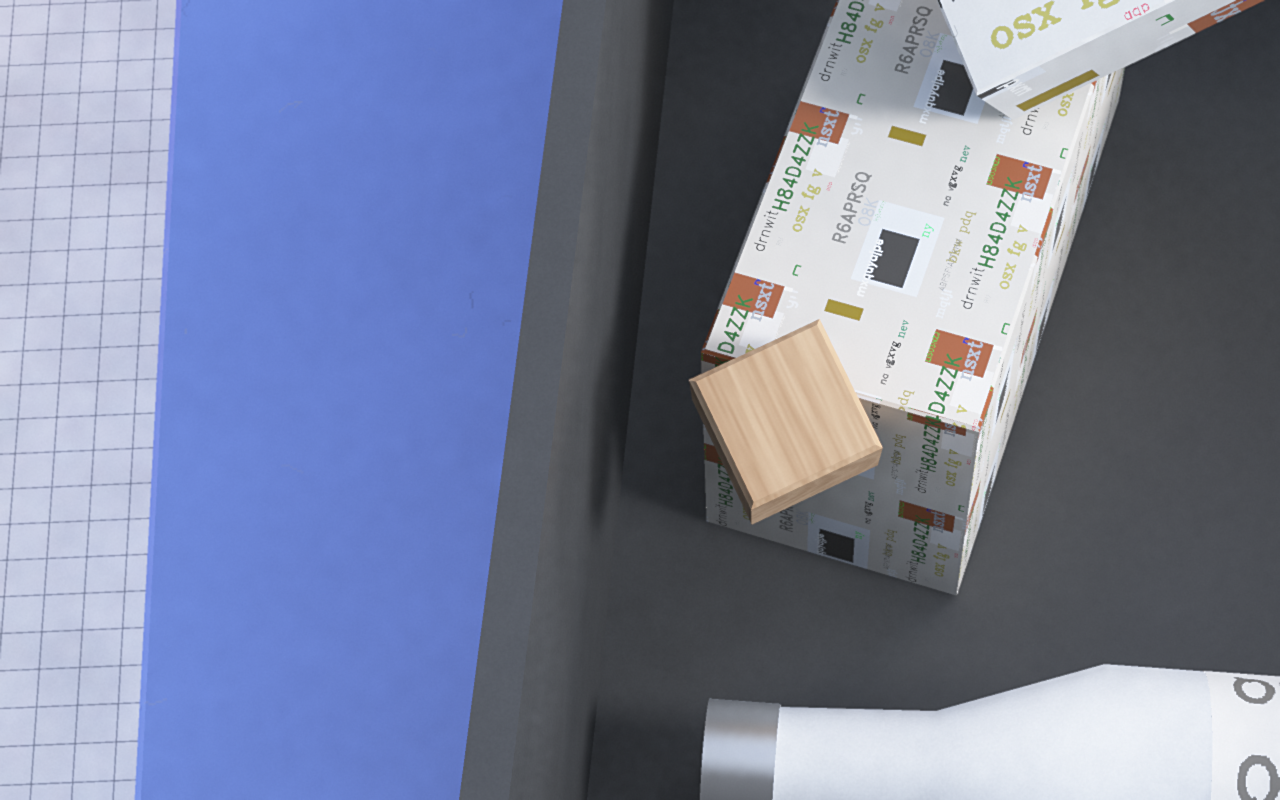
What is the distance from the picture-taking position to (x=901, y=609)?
770 mm

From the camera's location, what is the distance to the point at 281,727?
76.4cm

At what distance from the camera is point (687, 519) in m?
0.784

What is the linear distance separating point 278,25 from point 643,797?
0.852 feet

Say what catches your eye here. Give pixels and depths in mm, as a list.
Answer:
- box (909,278): 710 mm

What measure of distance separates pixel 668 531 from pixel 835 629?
0.051 metres

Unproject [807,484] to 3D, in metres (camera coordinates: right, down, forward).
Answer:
(0.037, 0.019, 0.669)

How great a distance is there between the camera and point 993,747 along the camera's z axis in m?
0.697

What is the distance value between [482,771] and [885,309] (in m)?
0.183

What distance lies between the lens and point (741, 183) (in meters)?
0.832

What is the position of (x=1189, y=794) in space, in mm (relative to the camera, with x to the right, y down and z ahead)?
(124, 89, 682)

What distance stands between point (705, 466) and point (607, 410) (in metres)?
0.036

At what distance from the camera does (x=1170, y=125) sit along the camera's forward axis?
32.93 inches

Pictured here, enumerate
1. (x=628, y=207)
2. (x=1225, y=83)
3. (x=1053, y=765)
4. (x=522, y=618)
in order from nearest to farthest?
(x=522, y=618) < (x=1053, y=765) < (x=628, y=207) < (x=1225, y=83)

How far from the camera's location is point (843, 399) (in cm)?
66.8

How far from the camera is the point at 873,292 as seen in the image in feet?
2.326

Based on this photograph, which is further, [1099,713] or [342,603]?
[342,603]

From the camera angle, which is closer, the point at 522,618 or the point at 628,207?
the point at 522,618
